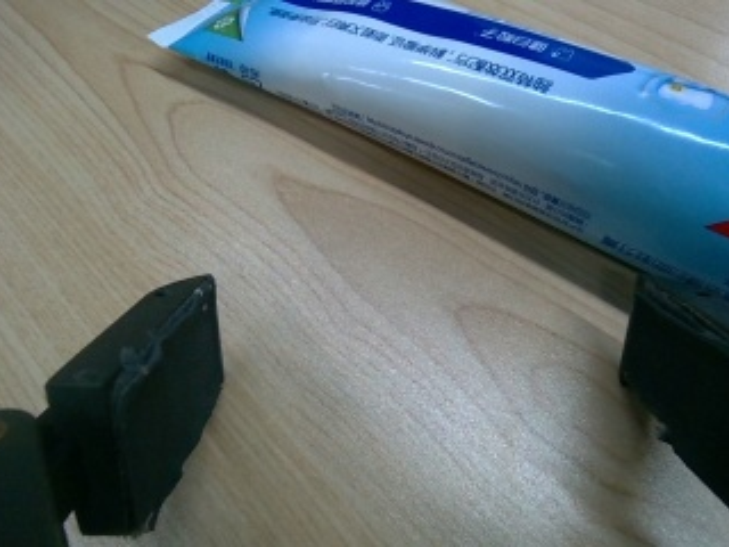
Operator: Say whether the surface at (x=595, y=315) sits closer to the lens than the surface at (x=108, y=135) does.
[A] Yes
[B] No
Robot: [A] Yes
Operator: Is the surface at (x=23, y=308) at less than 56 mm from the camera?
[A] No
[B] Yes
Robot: [A] No
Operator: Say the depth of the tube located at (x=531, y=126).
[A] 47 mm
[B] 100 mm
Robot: [B] 100 mm
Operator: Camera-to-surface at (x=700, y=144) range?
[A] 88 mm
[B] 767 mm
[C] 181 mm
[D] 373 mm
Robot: [A] 88 mm
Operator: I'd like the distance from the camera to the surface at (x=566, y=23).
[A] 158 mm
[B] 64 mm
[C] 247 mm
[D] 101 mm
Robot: [A] 158 mm
